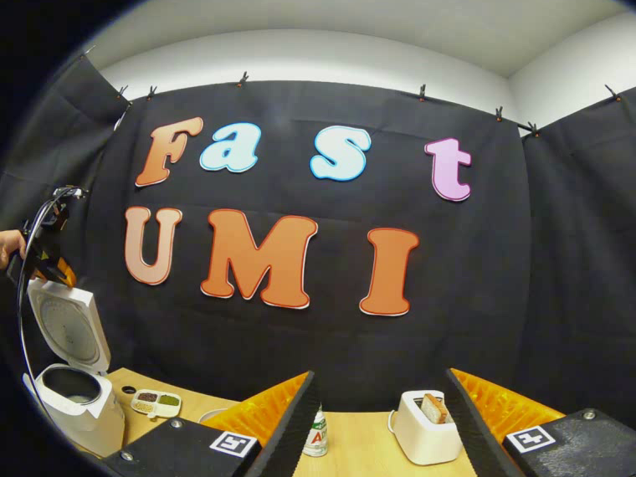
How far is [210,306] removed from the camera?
2.676 ft

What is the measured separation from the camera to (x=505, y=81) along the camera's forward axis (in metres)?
1.611

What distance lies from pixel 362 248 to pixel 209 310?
558 mm

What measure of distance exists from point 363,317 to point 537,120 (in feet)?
6.658

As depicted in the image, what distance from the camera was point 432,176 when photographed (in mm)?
864

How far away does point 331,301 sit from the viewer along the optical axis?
0.802 m

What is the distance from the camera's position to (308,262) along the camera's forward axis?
0.819 meters

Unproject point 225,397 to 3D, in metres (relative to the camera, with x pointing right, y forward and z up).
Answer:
(-0.382, 0.780, -0.640)

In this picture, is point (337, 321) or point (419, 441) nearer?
point (419, 441)

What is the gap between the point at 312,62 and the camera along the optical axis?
1.202 metres

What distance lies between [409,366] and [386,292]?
31.0 cm

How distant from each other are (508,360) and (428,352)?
36.4 centimetres

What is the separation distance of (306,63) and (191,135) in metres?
0.810

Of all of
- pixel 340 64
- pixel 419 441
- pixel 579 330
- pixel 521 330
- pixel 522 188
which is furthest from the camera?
pixel 340 64

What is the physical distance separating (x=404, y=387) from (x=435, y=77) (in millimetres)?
2066

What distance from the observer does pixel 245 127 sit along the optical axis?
906 mm

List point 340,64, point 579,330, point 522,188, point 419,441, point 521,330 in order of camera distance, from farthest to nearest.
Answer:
point 340,64 → point 522,188 → point 521,330 → point 579,330 → point 419,441

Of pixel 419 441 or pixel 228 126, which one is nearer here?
pixel 419 441

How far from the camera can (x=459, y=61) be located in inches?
61.28

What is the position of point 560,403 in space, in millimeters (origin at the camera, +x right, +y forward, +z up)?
(741, 419, -612)

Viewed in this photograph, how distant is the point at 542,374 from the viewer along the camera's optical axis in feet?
1.825

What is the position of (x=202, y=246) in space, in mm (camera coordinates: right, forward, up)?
(-392, 839, -24)
